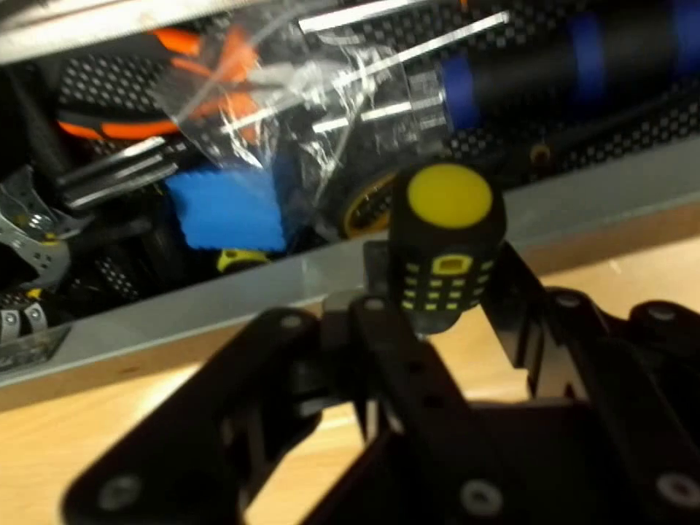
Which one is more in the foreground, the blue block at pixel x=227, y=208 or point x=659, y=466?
Point x=659, y=466.
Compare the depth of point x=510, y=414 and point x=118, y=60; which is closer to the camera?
Point x=510, y=414.
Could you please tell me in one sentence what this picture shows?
A black gripper holds a black and yellow handled object next to an open drawer or tray full of tools and other items.
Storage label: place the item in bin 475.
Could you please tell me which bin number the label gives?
Bin 475.
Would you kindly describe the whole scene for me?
A black mechanical gripper is in the foreground, holding a black object with a yellow end above a light wood-coloured surface. Behind it, a metal-edged drawer or tray holds a jumble of items, including orange and black handles, metal rods, clear plastic packaging and a bright blue item. The image is slightly blurry.
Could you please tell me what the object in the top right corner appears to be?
It appears to be a black and blue tool handle.
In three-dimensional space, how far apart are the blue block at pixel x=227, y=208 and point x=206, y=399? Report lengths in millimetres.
234 mm.
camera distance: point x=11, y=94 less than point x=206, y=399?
No.
